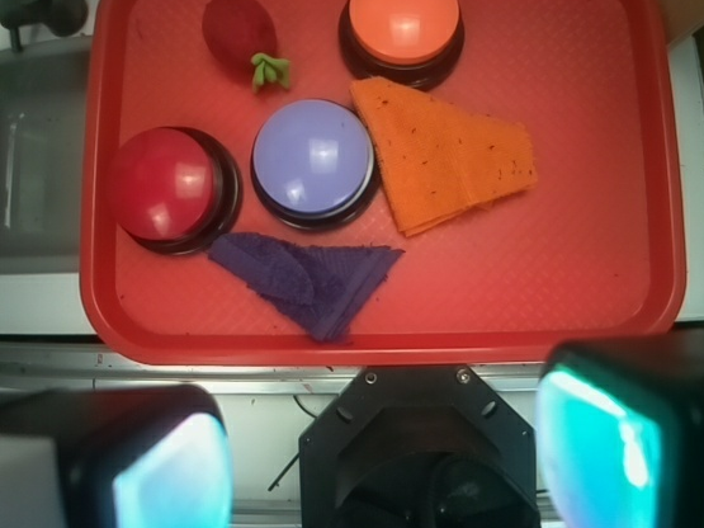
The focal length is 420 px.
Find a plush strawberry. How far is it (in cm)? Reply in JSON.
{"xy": [239, 27], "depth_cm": 28.4}
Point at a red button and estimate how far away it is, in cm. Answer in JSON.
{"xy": [166, 184], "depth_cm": 27.7}
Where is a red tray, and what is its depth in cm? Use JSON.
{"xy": [596, 292], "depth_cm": 31.5}
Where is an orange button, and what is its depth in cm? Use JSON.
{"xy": [404, 14], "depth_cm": 28.0}
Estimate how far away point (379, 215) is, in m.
0.312
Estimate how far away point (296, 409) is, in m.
0.306
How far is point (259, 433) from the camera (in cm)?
30.5
